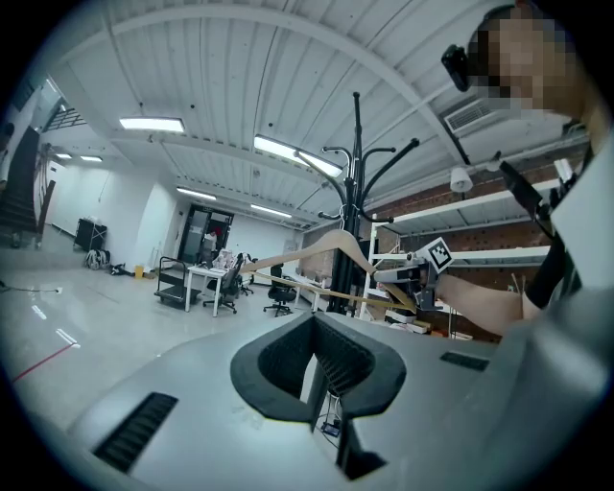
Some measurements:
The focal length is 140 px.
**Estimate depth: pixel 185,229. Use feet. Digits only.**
14.9

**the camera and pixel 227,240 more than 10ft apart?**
yes

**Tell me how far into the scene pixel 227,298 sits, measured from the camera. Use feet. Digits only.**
9.1

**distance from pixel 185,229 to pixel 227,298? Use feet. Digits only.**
12.6

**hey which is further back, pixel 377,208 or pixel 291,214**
pixel 291,214

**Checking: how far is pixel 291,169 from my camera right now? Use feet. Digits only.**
7.9

